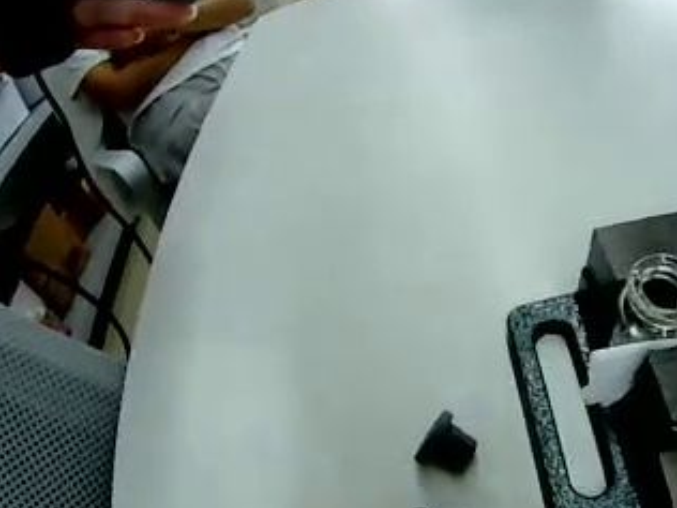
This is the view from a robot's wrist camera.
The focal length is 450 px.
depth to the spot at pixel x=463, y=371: 145 mm
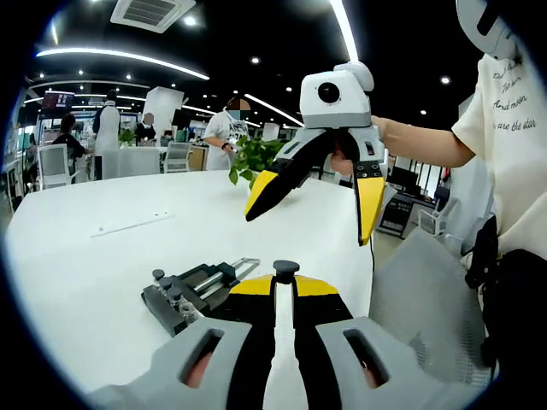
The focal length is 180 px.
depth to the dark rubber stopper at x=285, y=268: 117 mm
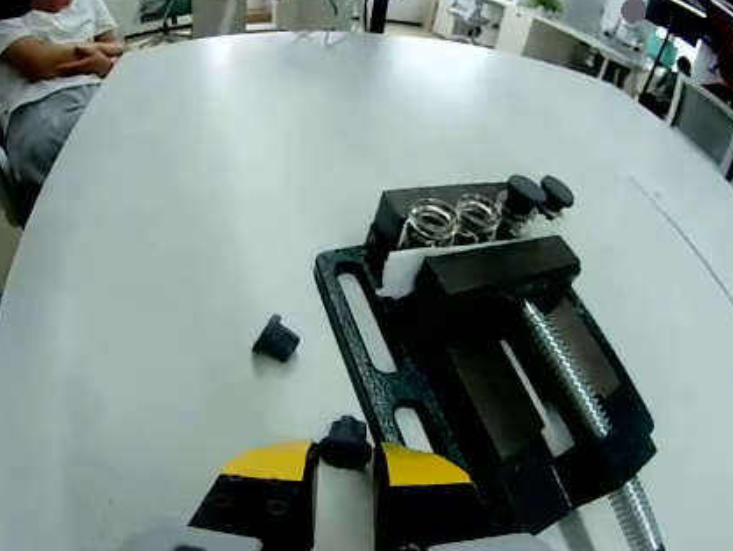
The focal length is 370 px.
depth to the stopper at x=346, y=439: 119 mm
